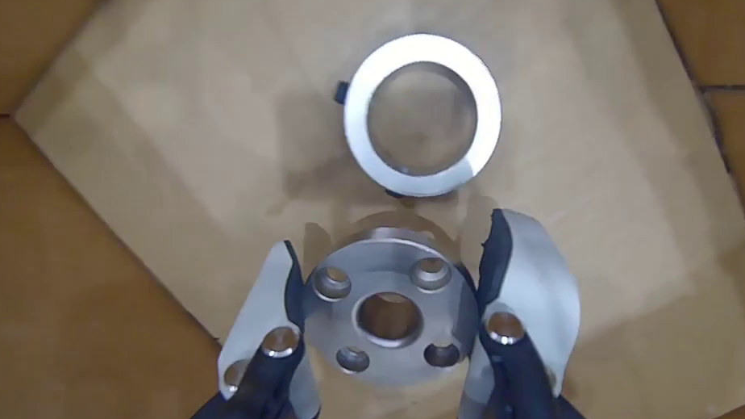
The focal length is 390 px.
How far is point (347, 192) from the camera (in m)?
0.144
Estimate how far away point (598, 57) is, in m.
0.120
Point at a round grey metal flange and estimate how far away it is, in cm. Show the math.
Position in the image: (391, 309)
Opposite edges: (391, 228), (391, 384)
Size in pixels = 384 - 228 = 156 px
Actual size ≈ 4.9 cm
Distance from the camera = focal length · actual size / size in pixels = 390 · 4.9 / 156 = 12.3 cm
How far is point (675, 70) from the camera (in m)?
0.120
